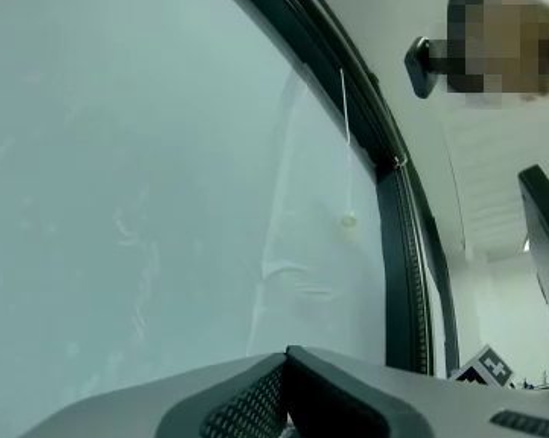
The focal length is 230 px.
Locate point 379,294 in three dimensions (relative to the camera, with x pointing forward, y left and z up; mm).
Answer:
(447, -225, -159)

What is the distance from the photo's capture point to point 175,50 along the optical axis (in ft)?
0.680

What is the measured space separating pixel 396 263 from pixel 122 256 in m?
0.540

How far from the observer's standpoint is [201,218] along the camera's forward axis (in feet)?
0.611

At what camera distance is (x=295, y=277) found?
0.254 metres

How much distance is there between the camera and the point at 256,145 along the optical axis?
0.868 ft

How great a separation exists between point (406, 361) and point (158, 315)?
1.546 ft

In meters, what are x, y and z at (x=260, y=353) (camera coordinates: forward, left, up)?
(0.188, 0.013, -0.122)

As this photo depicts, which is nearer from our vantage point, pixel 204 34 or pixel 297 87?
pixel 204 34

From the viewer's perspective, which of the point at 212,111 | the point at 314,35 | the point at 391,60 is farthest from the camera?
the point at 391,60

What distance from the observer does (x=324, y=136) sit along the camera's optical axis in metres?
0.434

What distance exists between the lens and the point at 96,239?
0.404 ft

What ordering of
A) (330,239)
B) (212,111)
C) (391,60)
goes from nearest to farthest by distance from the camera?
(212,111) → (330,239) → (391,60)

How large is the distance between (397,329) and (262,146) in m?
0.444

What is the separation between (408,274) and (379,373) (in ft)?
1.583

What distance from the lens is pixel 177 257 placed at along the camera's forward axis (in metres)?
0.161

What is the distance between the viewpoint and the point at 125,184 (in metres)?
0.146

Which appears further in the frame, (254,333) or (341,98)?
(341,98)

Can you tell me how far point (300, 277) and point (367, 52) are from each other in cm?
144.9

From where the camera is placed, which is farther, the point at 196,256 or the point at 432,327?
the point at 432,327

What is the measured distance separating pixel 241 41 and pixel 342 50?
0.971 feet

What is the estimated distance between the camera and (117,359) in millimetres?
109

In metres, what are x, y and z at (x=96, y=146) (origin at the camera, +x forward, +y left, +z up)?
(0.135, 0.122, 0.052)
